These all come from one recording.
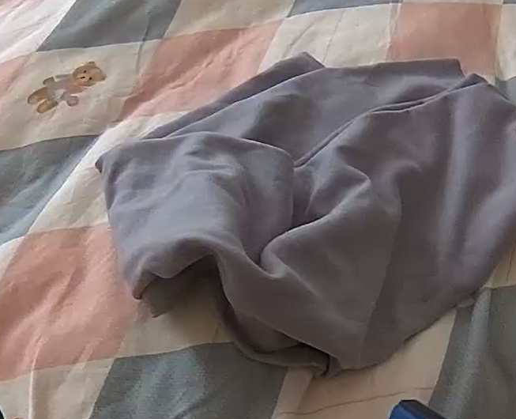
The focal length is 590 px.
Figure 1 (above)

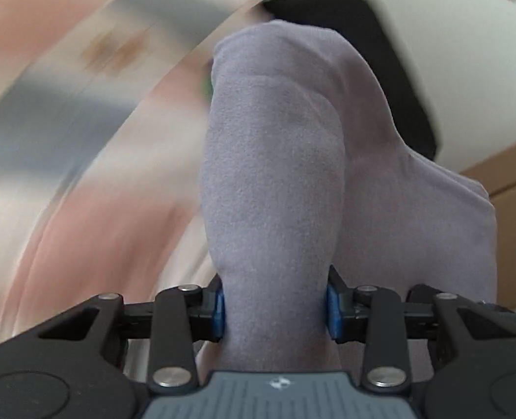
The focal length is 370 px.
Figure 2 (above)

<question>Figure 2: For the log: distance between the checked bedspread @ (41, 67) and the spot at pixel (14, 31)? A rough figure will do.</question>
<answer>55 mm</answer>
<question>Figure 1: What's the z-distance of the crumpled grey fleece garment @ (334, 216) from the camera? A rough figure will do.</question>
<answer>422 mm</answer>
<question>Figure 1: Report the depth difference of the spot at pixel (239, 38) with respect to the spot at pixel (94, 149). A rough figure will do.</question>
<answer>99 mm</answer>
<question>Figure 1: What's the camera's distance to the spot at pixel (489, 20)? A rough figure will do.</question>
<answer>658 mm</answer>
